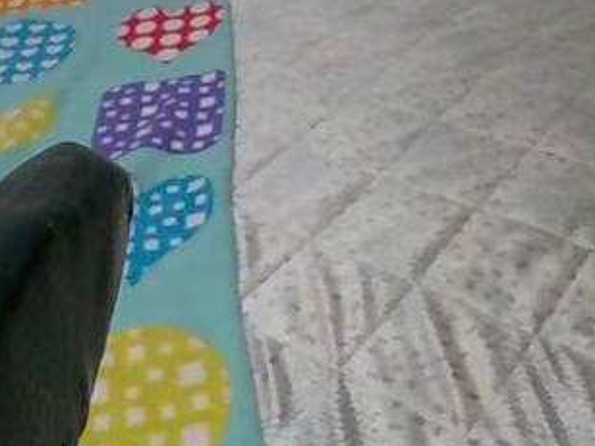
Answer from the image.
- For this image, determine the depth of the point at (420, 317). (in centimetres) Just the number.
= 56.9
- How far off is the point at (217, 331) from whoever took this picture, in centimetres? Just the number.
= 57.2
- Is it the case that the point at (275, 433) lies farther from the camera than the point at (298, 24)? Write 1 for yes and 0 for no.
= 0
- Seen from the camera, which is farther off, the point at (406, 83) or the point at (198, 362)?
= point at (406, 83)
